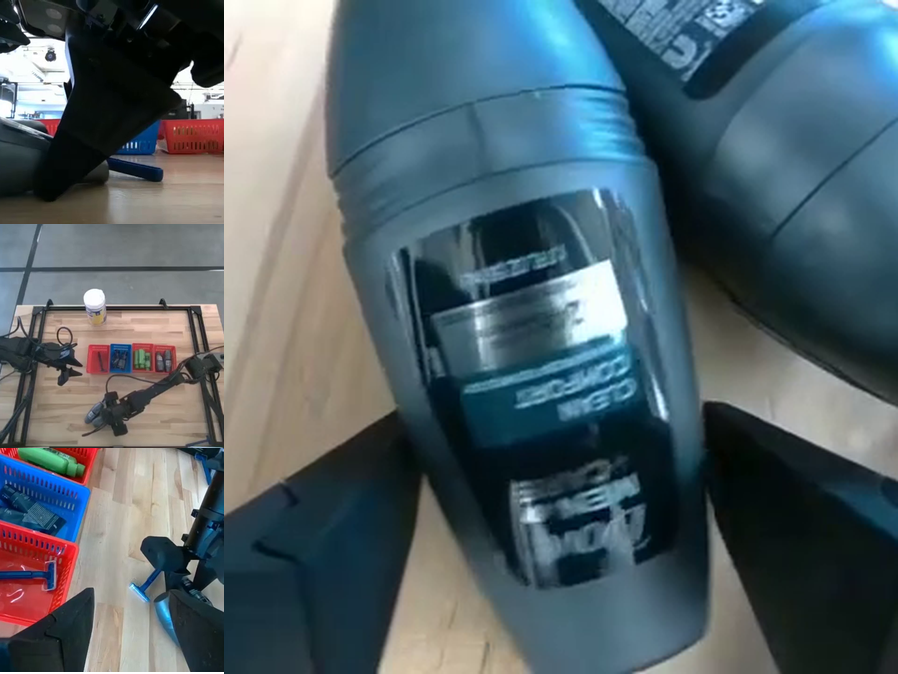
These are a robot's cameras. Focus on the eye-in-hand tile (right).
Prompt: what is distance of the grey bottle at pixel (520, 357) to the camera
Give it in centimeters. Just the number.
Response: 8.0

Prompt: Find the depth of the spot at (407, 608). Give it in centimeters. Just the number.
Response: 10.0

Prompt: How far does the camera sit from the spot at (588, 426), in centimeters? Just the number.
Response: 8.3

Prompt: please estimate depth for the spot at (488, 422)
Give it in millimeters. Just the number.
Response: 82

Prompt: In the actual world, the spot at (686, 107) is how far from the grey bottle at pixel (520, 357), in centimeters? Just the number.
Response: 4.1

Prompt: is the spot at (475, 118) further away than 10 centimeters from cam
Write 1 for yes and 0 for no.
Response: 0

